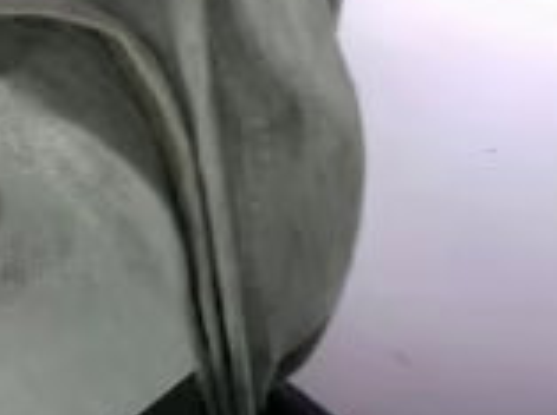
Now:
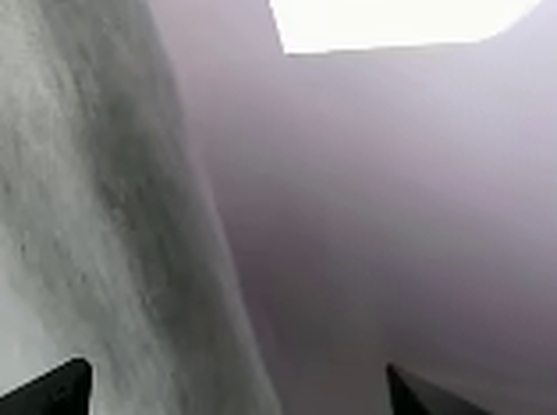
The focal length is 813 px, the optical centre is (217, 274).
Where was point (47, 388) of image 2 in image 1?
on the gripper
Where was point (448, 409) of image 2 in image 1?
on the gripper
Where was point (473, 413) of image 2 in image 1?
on the gripper
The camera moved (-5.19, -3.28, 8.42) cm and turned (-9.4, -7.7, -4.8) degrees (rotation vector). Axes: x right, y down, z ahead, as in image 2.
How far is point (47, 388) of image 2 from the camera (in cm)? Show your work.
Match in image 1: it moves with the camera, so can't triangulate
Depth ≈ 17.7 cm
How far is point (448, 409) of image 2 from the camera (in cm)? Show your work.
Match in image 1: it moves with the camera, so can't triangulate
Depth ≈ 17.2 cm
